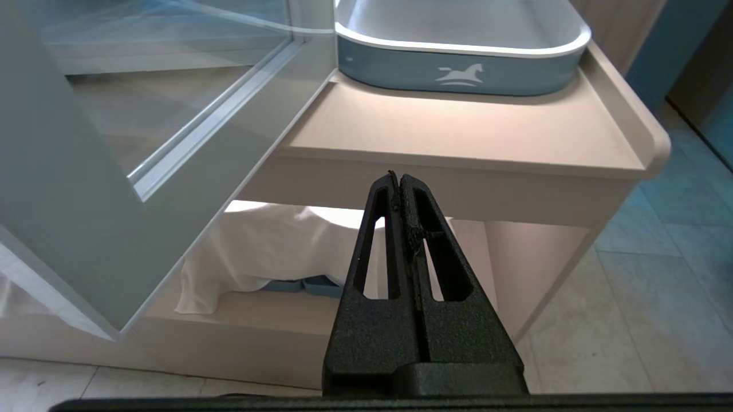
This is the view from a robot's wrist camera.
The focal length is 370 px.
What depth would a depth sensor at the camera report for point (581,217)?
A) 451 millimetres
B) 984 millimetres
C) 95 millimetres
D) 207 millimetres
A
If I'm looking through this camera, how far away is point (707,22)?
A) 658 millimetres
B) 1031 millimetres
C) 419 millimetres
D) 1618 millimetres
D
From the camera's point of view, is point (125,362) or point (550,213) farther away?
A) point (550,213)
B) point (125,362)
B
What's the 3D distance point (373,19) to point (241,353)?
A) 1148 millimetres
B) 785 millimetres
B
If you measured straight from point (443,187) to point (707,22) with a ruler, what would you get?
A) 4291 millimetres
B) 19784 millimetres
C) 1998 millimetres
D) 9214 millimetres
C
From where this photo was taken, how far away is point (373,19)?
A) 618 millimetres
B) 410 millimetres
A
